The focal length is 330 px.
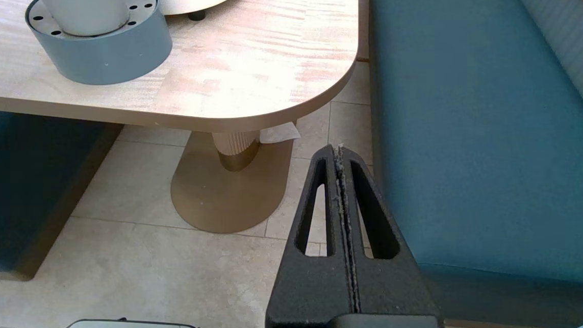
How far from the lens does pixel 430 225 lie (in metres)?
0.552

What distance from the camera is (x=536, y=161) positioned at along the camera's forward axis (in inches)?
24.55

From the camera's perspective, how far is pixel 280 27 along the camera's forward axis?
40.4cm

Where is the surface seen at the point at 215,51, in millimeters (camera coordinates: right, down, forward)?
(-85, -125, 375)

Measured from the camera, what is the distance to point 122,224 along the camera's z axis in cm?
99.6

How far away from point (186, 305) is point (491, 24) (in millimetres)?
1137

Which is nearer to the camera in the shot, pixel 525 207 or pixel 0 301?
pixel 525 207

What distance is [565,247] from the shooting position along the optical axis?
1.724 feet

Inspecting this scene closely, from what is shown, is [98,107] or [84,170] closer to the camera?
[98,107]

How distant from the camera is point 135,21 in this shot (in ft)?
1.064

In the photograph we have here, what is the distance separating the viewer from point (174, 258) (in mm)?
931

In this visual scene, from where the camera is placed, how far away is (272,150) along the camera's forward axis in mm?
1148

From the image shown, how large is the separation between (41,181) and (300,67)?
85.3cm

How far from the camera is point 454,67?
802 millimetres

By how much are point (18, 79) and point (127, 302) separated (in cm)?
69.2

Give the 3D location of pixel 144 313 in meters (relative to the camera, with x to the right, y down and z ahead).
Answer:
(-0.376, 0.384, 0.844)

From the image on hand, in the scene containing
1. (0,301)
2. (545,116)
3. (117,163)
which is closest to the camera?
(545,116)

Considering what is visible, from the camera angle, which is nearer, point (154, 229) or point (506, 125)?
point (506, 125)

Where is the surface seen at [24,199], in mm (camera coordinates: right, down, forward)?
(-659, 87, 833)

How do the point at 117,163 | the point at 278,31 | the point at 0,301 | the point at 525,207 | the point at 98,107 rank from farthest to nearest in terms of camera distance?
the point at 117,163 > the point at 0,301 > the point at 525,207 > the point at 278,31 > the point at 98,107

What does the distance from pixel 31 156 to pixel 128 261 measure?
0.358 m

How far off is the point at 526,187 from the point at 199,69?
0.601 m

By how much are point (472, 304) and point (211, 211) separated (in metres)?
0.726
